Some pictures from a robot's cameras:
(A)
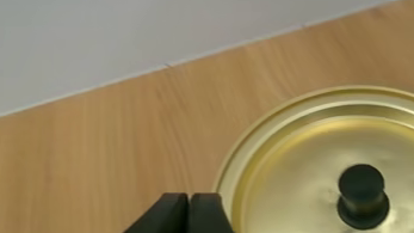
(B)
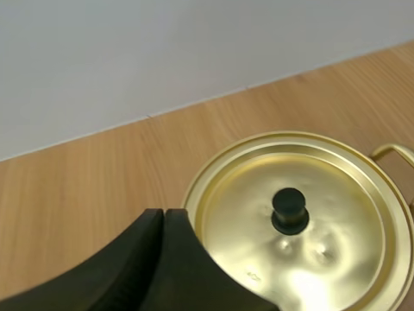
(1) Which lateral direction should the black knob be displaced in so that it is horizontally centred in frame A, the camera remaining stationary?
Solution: Left
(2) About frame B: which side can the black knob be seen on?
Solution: Right
